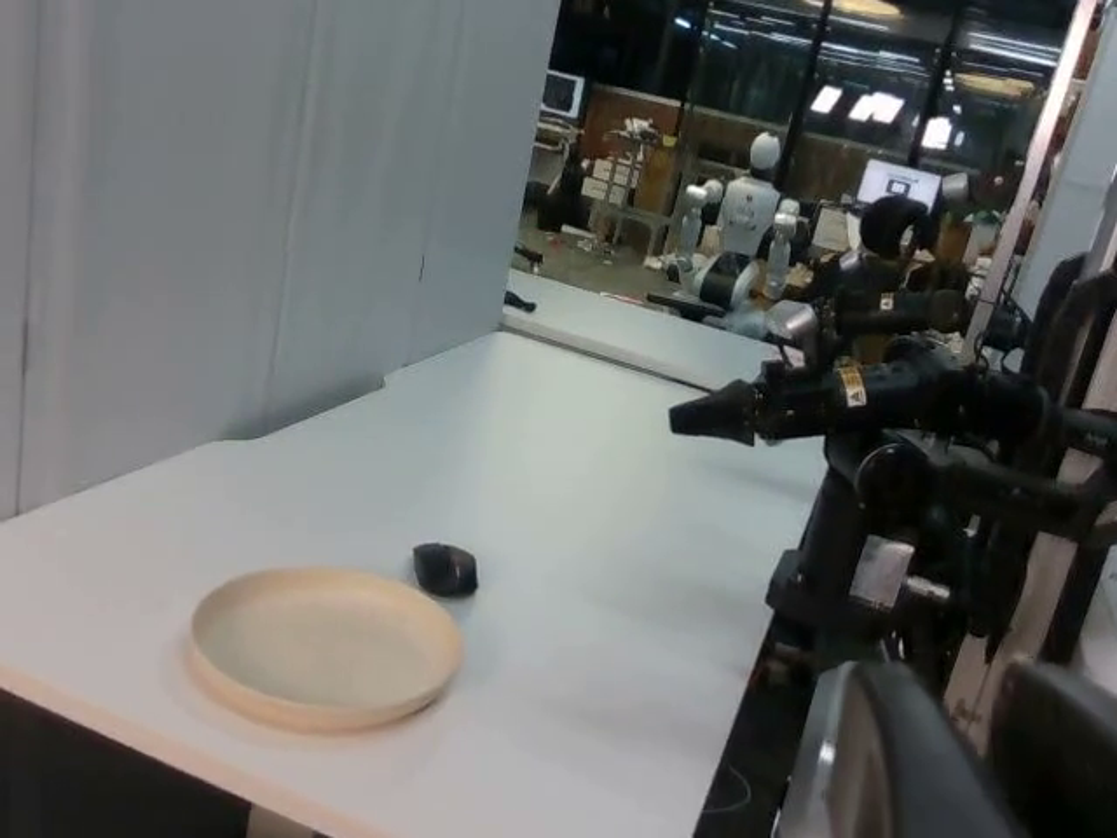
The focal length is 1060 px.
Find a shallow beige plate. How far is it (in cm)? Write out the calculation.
Location: (323, 648)
Edge pixels: (187, 650), (463, 650)
Apparent size = 463 - 187 = 276 px
True size ≈ 20.6 cm
Distance from the camera = focal length * true size / apparent size = 1060 * 20.6 / 276 = 79.1 cm
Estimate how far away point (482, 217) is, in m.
1.71
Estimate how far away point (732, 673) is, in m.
0.93
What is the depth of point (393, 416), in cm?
137.7
